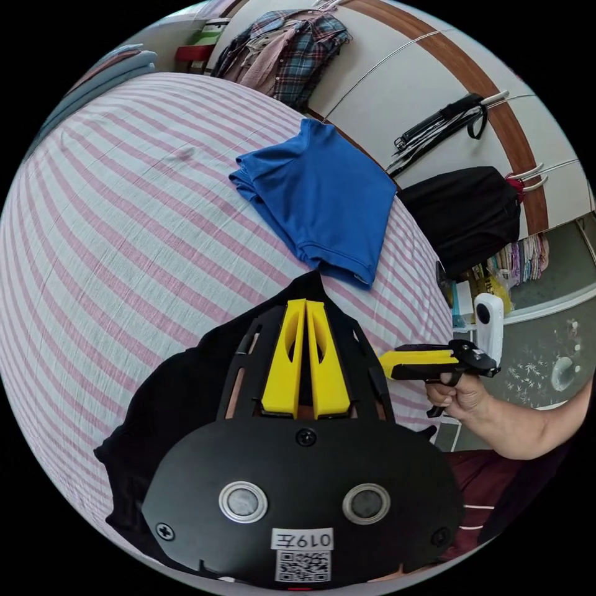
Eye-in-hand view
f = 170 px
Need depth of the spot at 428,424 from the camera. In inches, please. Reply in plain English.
It's 14.8 inches away.
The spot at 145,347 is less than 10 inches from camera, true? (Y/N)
Y
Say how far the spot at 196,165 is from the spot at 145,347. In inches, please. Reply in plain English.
10.4 inches
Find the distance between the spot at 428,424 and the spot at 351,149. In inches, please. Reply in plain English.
32.4 inches
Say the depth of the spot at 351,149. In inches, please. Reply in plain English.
Maybe 13.4 inches.
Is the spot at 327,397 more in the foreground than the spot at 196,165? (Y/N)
Y
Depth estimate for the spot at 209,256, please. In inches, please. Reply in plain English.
The camera is 7.4 inches from the spot at 209,256.
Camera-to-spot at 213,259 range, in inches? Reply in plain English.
7.5 inches.
